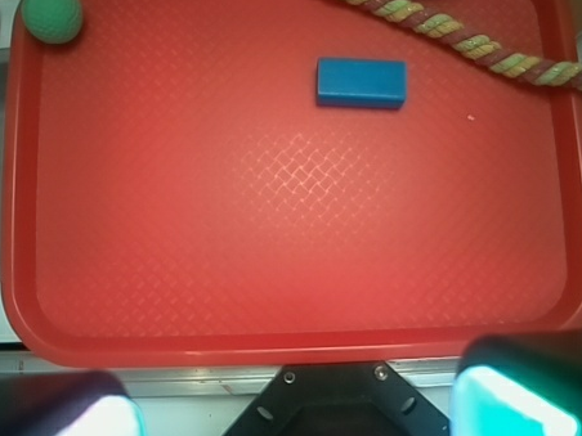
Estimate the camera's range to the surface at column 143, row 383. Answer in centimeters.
It's 30.3 centimeters away.
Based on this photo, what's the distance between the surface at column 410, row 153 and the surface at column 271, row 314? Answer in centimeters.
About 15.6 centimeters apart.
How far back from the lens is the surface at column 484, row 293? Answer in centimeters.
30.0 centimeters, roughly.
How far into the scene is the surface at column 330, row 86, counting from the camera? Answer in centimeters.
It's roughly 31.0 centimeters from the lens.
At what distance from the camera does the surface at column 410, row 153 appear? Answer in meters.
Roughly 0.316 meters.
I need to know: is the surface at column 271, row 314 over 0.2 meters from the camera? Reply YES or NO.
YES
